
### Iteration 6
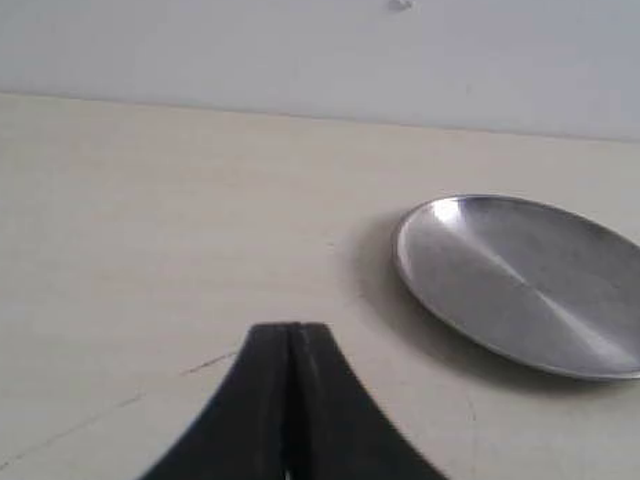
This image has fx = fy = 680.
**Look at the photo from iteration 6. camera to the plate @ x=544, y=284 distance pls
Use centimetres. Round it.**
49 cm

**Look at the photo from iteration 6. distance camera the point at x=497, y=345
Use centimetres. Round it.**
43 cm


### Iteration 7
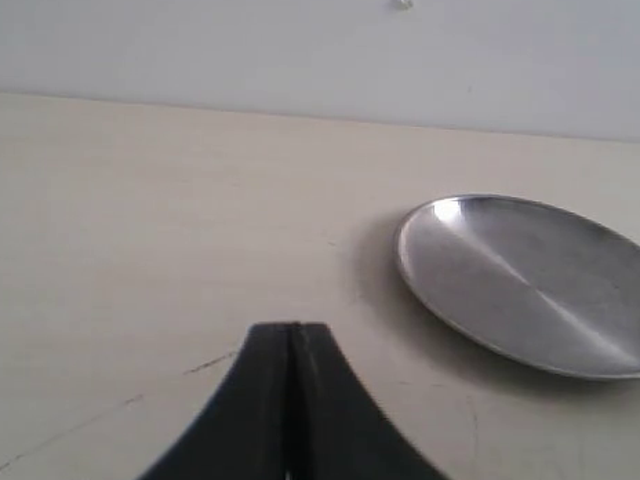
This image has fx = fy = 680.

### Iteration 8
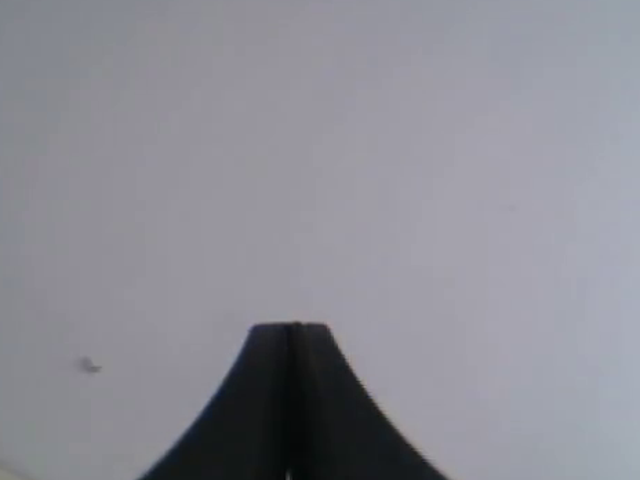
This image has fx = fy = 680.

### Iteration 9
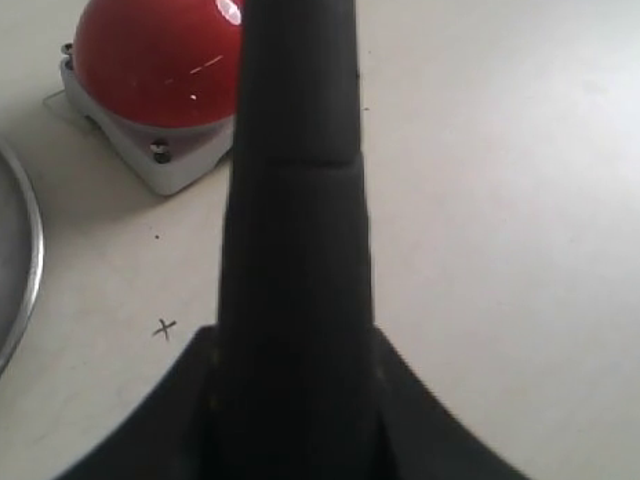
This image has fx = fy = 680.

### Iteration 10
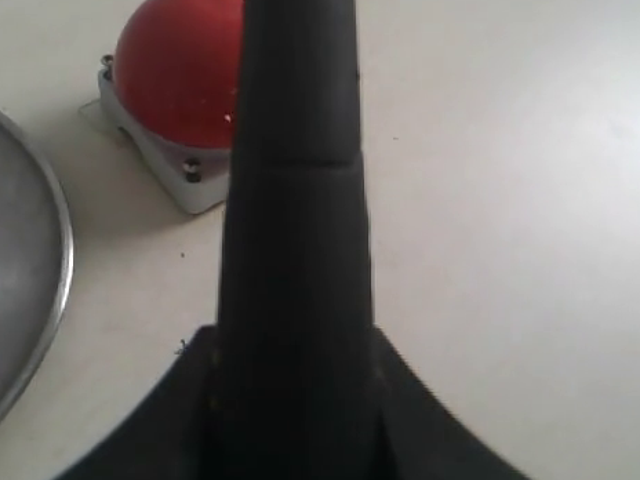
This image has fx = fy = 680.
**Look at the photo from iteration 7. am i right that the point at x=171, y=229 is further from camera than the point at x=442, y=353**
Yep

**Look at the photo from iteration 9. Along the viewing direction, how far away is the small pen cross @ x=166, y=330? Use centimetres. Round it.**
27 cm

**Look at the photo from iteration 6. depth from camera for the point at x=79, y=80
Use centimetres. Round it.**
64 cm

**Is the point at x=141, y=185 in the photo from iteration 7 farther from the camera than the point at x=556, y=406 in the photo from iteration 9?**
Yep

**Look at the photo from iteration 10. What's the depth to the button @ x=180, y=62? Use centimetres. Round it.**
27 cm

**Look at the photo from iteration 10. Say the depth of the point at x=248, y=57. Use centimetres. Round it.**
9 cm

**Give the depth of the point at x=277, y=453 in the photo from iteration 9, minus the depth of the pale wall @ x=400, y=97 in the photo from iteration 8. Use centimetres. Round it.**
-60 cm

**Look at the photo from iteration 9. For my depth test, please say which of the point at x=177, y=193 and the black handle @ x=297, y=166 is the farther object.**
The point at x=177, y=193

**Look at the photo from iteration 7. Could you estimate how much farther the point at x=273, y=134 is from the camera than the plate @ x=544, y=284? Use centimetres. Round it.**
15 cm

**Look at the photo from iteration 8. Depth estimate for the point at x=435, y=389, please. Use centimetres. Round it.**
79 cm

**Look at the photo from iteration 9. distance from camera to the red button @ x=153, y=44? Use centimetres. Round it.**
27 cm

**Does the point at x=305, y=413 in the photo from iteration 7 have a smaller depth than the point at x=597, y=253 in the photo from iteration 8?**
Yep

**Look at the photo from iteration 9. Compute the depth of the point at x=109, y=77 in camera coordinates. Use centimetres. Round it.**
27 cm

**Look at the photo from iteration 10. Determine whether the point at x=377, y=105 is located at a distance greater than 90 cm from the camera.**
Nope

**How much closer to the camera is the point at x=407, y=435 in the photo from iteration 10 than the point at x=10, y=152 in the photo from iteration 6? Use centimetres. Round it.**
47 cm

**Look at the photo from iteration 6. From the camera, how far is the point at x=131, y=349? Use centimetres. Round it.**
38 cm

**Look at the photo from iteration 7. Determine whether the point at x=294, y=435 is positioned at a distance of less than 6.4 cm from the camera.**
Nope

